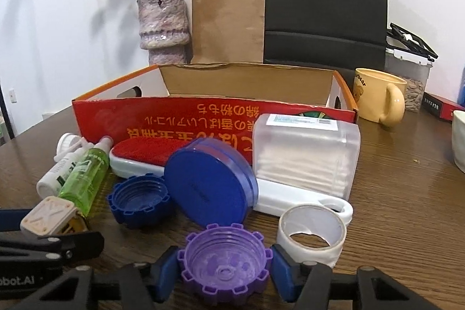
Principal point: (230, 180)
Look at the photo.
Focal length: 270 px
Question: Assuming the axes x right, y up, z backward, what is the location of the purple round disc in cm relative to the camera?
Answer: 0.0, -3.9, -13.8

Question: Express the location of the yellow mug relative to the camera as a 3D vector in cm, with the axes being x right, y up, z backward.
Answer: 23.6, 15.4, -34.2

